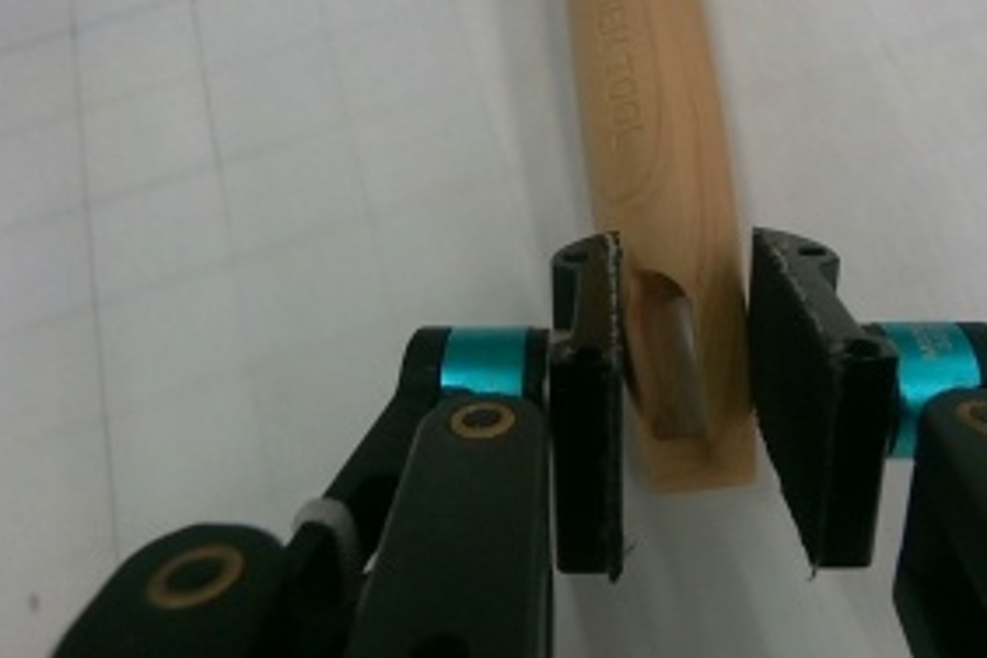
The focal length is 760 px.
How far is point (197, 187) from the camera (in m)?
0.13
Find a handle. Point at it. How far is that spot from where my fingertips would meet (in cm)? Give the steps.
Where the fingertips would meet: pixel (668, 313), depth ~ 11.2 cm
Handle: pixel (649, 61), depth ~ 10.2 cm
Ahead = object depth - fingertip depth = 10.2 - 11.2 = -1.0 cm
Right of the fingertips ~ -0.3 cm
Down from the fingertips ~ -3.4 cm
Total distance = sqrt(ahead**2 + right**2 + down**2) = sqrt((-1.0)**2 + (-0.3)**2 + (-3.4)**2) = 3.6 cm
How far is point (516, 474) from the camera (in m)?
0.06
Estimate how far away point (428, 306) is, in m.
0.12
